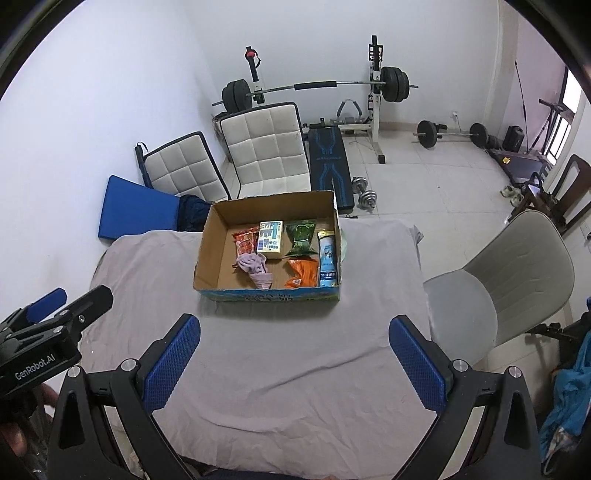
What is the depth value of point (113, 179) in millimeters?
734

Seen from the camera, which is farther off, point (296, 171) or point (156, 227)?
point (296, 171)

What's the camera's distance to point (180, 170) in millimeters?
1024

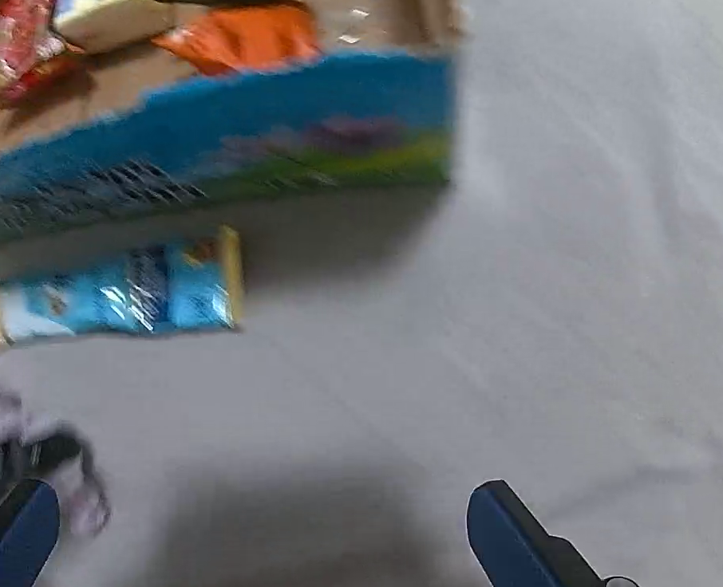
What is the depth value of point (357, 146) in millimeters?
218

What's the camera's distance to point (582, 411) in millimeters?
241

